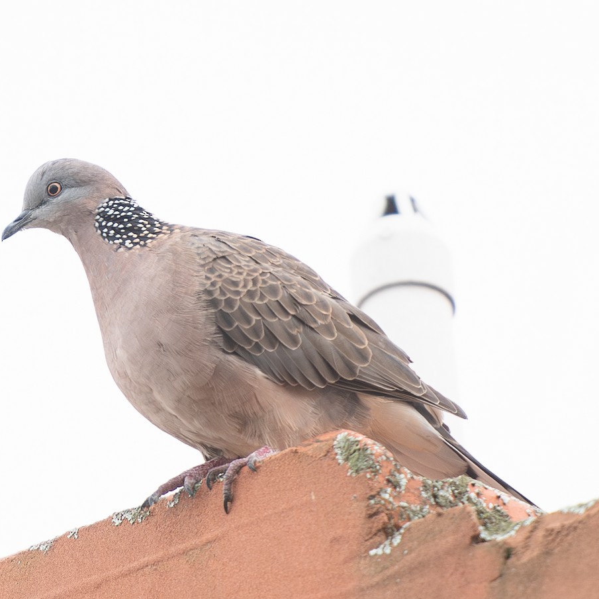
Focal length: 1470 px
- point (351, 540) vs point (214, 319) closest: point (351, 540)
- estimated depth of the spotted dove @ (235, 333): 25.7 in
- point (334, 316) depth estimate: 27.3 in
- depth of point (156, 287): 25.9 in
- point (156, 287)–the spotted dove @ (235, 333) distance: 1.7 in
